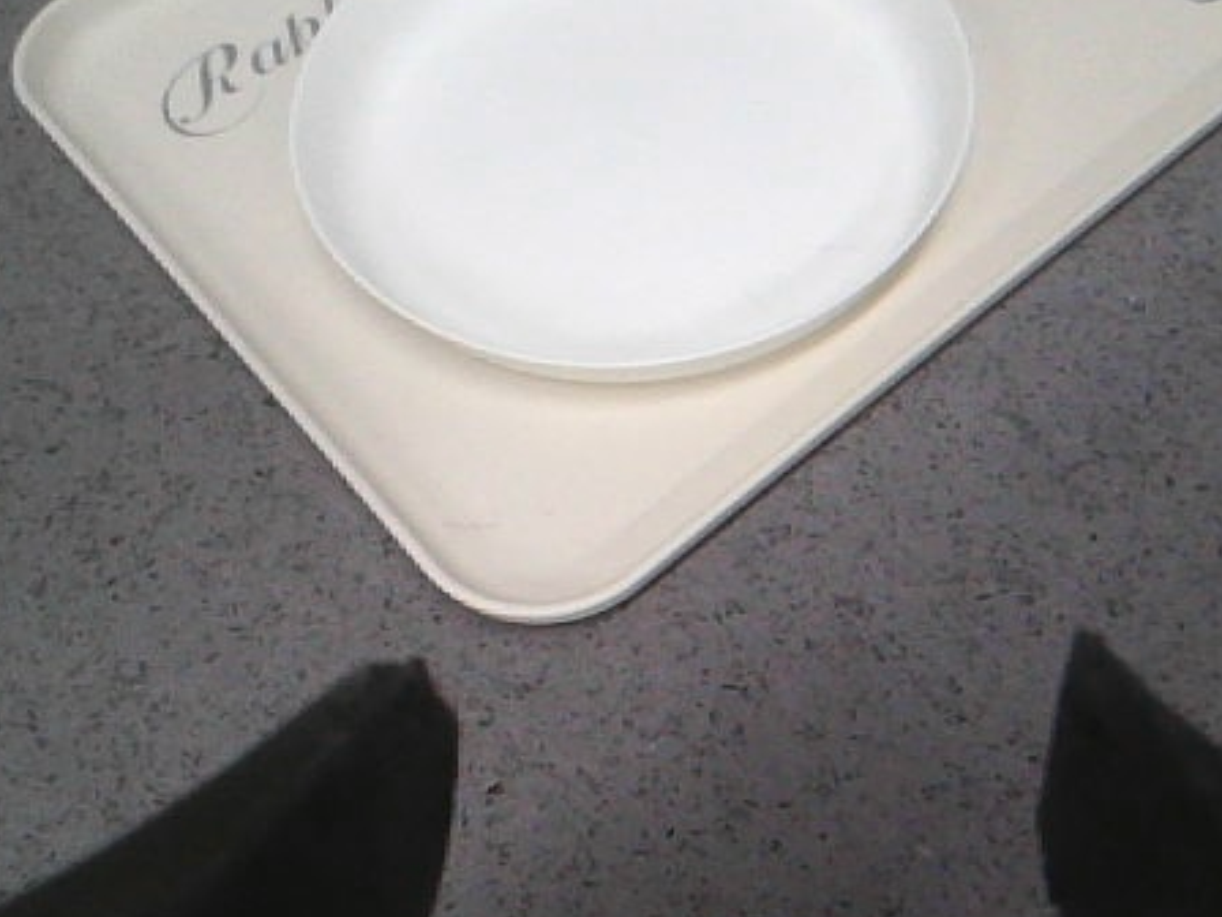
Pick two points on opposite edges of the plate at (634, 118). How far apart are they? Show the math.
Actual size: about 18.2 cm
Opposite edges: (293, 122), (969, 122)
Size in pixels = 969 - 293 = 676 px
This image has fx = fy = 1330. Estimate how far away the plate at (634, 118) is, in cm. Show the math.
Distance = focal length * actual size / size in pixels = 1330 * 18.2 / 676 = 35.8 cm
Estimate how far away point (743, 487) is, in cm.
31.6
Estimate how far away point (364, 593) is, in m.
0.314
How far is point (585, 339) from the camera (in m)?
0.341
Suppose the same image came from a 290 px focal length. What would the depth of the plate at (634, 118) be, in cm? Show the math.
Distance = focal length * actual size / size in pixels = 290 * 18.2 / 676 = 7.8 cm
